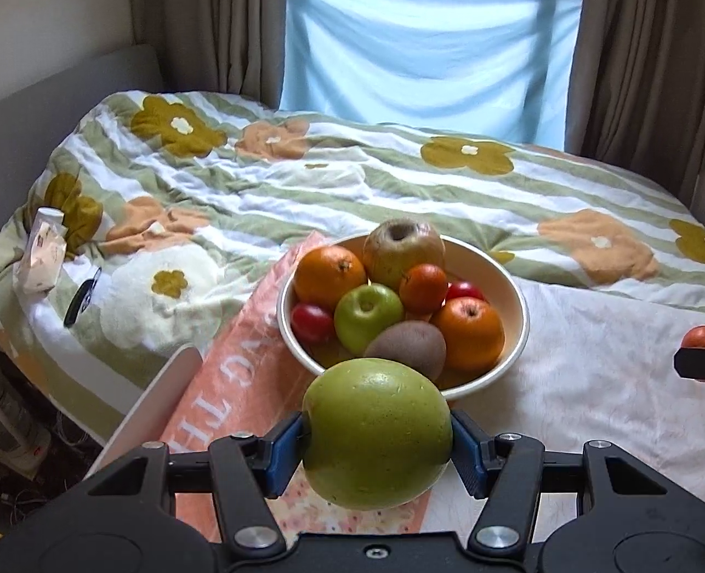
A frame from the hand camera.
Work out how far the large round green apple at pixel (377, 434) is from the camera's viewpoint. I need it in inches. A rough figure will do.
I'd say 4 in.
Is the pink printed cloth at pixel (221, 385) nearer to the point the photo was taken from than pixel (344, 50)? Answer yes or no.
yes
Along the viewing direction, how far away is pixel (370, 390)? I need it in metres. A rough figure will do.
Approximately 0.12 m.
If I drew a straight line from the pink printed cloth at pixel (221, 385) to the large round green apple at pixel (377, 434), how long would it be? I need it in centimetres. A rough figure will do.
Roughly 21 cm.
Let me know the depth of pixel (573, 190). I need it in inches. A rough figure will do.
It's about 38 in away.
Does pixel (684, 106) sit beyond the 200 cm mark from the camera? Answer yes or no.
no
